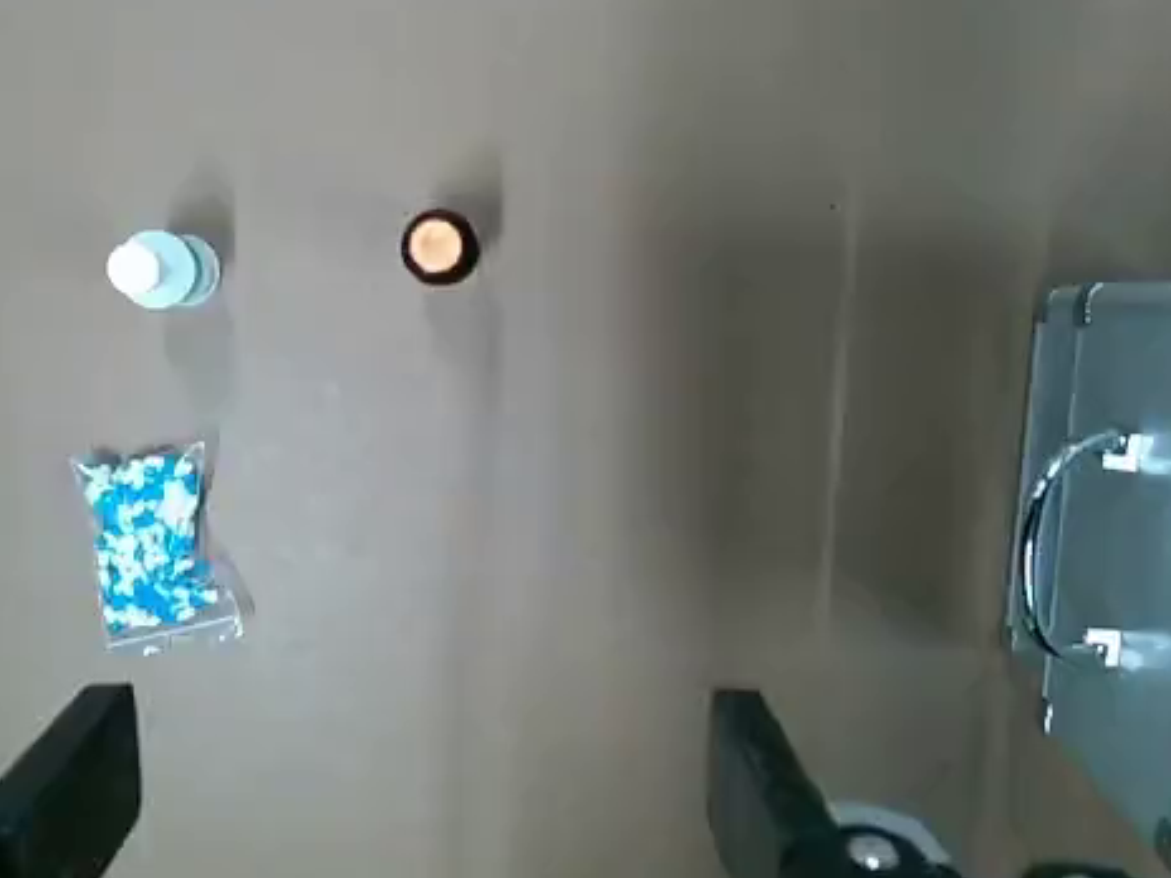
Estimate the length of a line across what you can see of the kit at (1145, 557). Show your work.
Physical size ≈ 26.3 cm
Edges: (1145, 281), (1145, 828)
Size in pixels = 828 − 281 = 547 px
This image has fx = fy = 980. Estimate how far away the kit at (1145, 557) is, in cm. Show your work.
Distance = focal length × physical size ÷ size in pixels = 980 × 26.3 ÷ 547 = 47.1 cm
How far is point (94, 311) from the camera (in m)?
0.647
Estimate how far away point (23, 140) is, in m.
0.636
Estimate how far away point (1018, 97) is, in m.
0.626
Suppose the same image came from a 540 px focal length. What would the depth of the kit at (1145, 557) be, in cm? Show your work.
Distance = focal length × physical size ÷ size in pixels = 540 × 26.3 ÷ 547 = 26.0 cm
